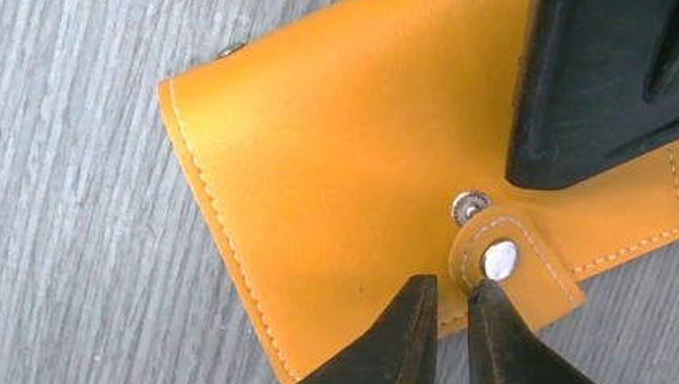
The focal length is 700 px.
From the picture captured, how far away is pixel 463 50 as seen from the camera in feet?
0.459

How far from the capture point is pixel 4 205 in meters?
0.166

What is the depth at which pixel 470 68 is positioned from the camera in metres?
0.140

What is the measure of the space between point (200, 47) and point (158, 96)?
17mm

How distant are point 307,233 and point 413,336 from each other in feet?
0.148

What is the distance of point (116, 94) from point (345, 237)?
0.196 ft

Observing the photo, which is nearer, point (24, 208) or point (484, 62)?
point (484, 62)

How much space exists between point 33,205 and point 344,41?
0.079 metres

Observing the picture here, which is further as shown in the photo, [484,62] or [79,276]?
[79,276]

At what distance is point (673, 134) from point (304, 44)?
7.3cm

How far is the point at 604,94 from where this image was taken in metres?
0.116

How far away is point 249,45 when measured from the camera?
0.148 m

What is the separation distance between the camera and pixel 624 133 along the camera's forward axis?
0.122 meters

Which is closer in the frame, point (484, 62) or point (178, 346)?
point (484, 62)

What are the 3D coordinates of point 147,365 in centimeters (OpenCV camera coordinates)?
(-4.4, 4.1, 17.4)

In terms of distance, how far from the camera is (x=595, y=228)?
0.150m

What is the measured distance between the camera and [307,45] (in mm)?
142

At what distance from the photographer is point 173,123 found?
146 millimetres

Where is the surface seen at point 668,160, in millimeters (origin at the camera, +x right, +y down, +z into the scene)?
(75, -7, 150)

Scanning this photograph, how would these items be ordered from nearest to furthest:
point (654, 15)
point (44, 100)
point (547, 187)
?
point (654, 15) → point (547, 187) → point (44, 100)

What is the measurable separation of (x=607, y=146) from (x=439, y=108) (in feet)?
0.114

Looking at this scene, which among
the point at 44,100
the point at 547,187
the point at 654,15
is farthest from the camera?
the point at 44,100

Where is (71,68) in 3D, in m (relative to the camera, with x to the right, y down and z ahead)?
(-0.056, -0.026, 0.161)
